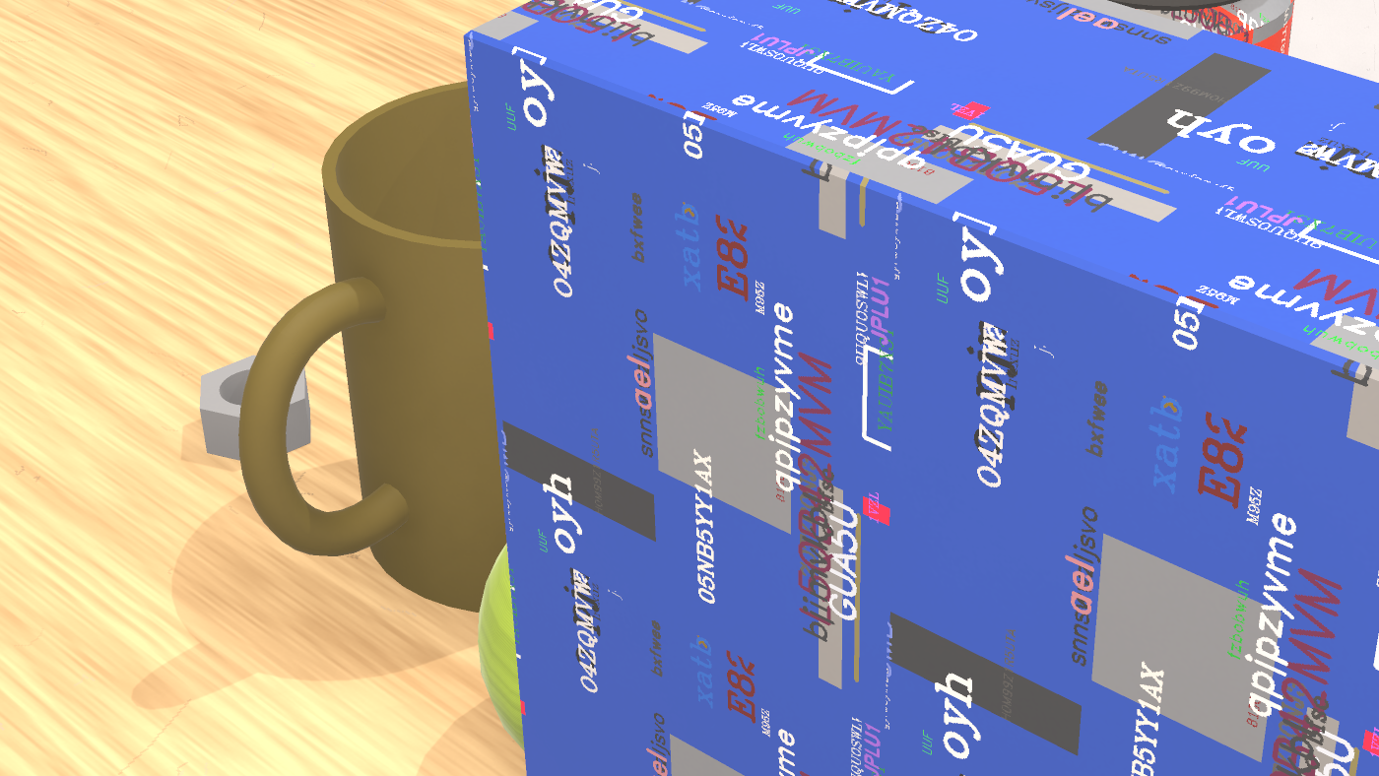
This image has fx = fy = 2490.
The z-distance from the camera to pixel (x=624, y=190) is 332 mm.
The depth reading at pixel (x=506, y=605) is 486 mm.
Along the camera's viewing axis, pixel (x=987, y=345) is 300 mm out.
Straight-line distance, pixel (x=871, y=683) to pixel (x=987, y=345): 64 mm.
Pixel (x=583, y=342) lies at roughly 353 mm from the camera.
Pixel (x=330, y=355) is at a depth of 653 mm.
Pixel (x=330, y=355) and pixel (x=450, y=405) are 130 mm apart.
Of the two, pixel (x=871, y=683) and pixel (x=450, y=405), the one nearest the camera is pixel (x=871, y=683).
